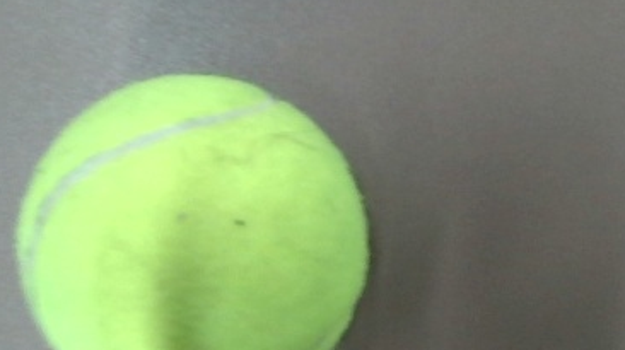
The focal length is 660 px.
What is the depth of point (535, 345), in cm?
17.0
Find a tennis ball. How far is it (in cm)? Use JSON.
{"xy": [192, 233], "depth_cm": 10.5}
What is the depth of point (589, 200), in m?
0.169
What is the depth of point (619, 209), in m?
0.170
